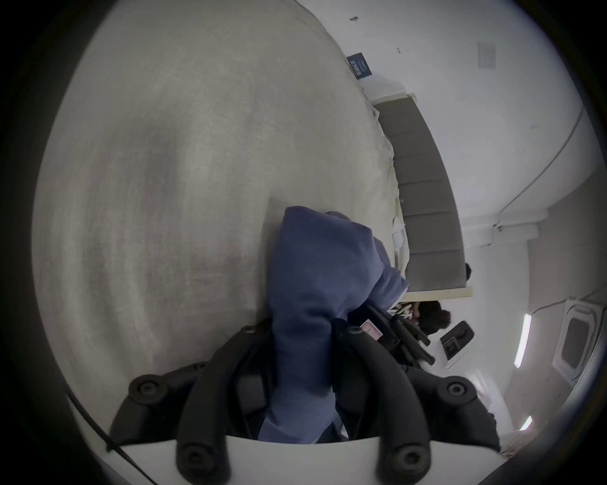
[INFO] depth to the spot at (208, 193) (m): 0.072
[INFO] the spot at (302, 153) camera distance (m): 0.141
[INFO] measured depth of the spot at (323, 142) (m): 0.179
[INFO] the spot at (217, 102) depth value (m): 0.069
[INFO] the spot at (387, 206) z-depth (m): 0.489
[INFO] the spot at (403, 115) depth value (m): 0.743
